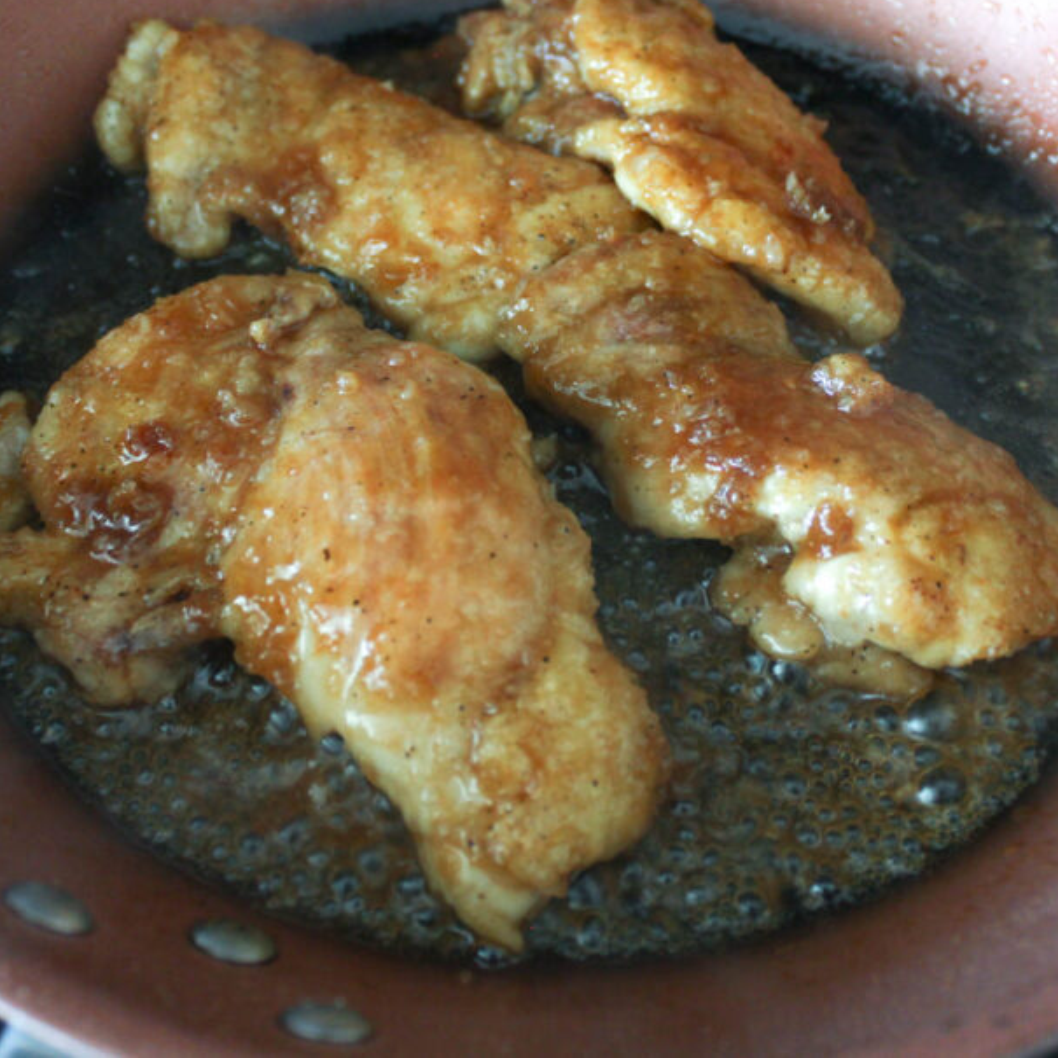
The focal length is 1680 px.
Could you check if the golden brown chicken piece @ (705, 410) is closer to the camera than 10 cm?
Answer: no
Which has the larger distance to the camera, pixel (885, 340) or pixel (698, 494)?
Answer: pixel (885, 340)
What's the camera depth reading for pixel (600, 133), in cm? Digits only.
Answer: 30.1
Camera distance of pixel (742, 226), in cm? Digits only.
Answer: 28.8
How far apart, point to point, are the golden brown chicken piece @ (705, 410) and pixel (600, 133), in cm? Digits only.
Answer: 6.4
